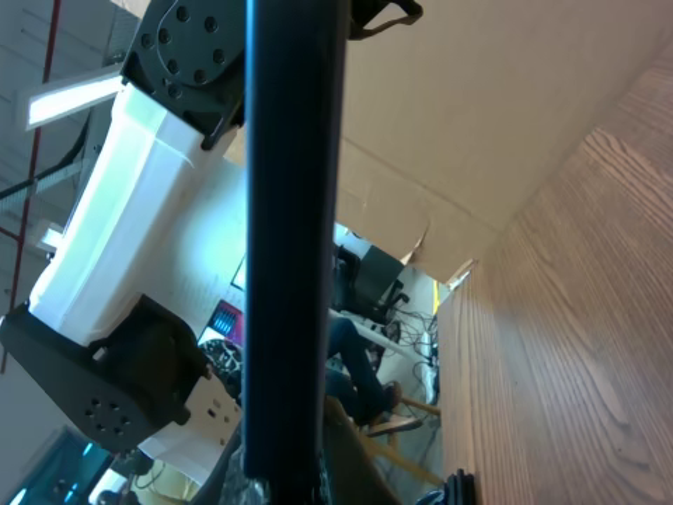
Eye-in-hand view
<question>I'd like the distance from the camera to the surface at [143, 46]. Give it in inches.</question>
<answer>Its depth is about 8.5 inches.</answer>
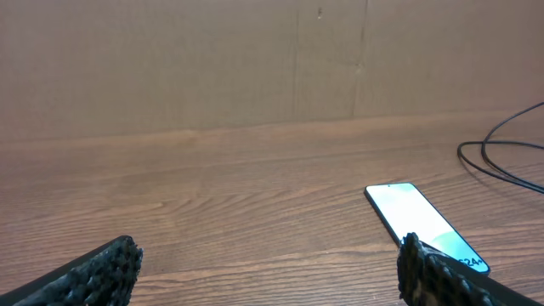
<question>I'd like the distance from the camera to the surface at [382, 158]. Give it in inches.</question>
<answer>Its depth is about 19.4 inches.</answer>
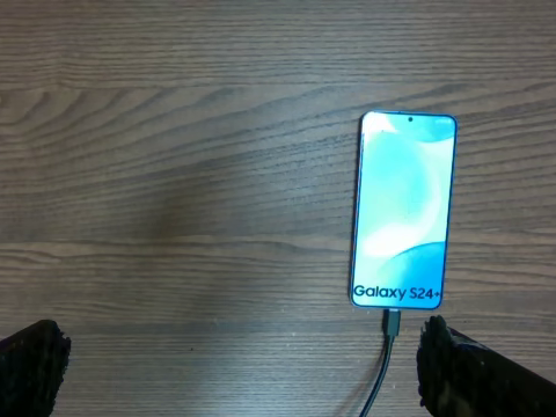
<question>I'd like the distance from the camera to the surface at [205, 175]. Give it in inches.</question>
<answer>Its depth is about 11.9 inches.</answer>
